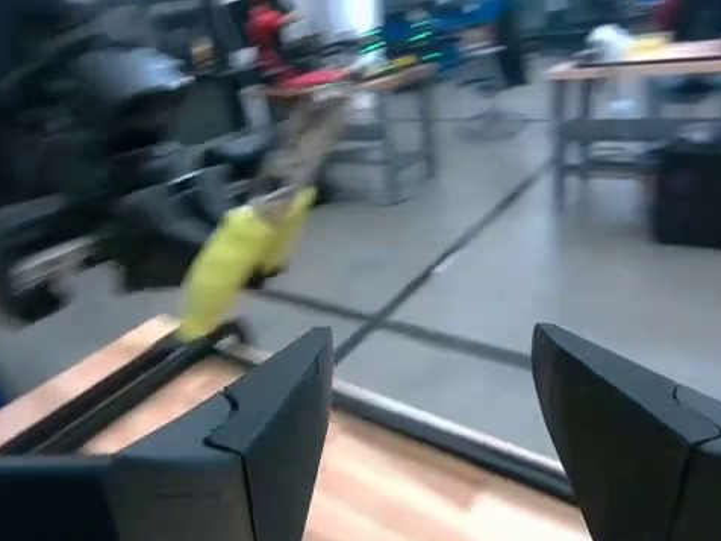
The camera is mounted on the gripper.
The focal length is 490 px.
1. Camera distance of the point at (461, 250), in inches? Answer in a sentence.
The distance from the camera to the point at (461, 250) is 105 in.
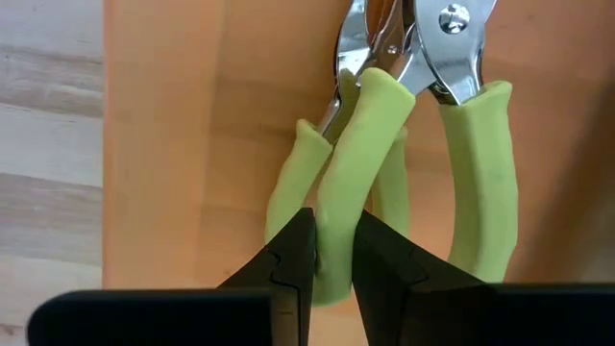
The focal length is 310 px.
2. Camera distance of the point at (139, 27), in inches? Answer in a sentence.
The distance from the camera to the point at (139, 27) is 5 in.
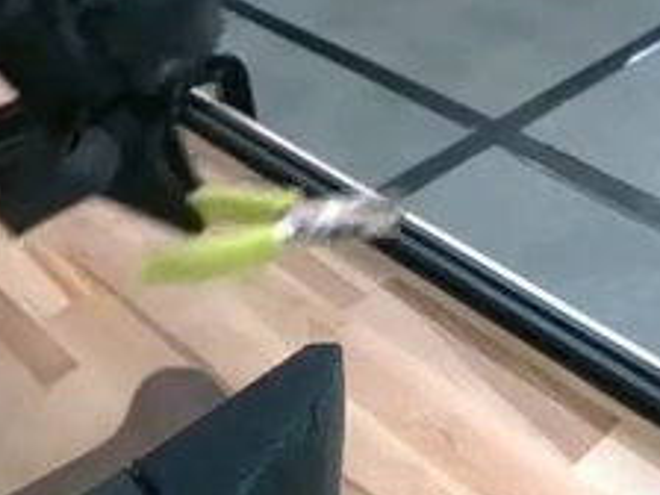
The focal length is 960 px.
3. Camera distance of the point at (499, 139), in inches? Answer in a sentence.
The distance from the camera to the point at (499, 139) is 85 in.
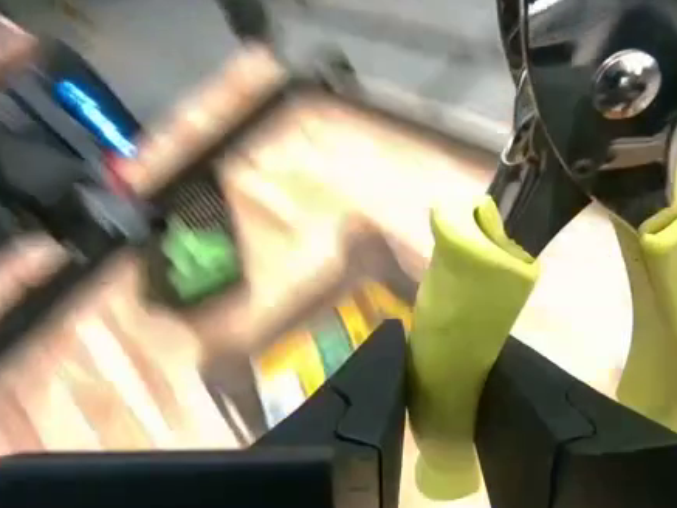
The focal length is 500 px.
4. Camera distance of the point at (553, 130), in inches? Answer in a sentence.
The distance from the camera to the point at (553, 130) is 3 in.
